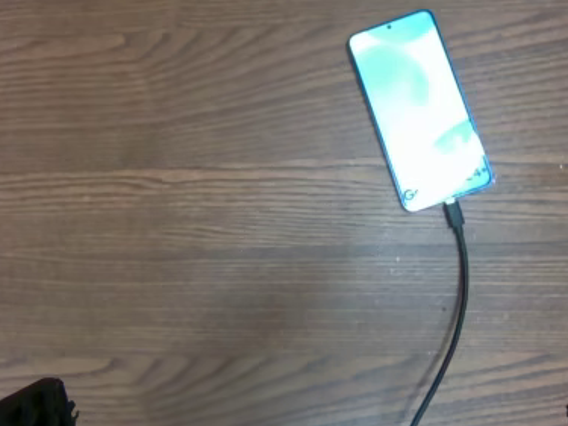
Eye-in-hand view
> How long would a straight line from the surface at (23, 203) to the surface at (76, 246) be? Round it.
0.06 metres
> Estimate depth: the surface at (76, 246). Round it.
0.44 metres
> Need depth of the surface at (567, 164) from the camera. Round it.
0.39 metres
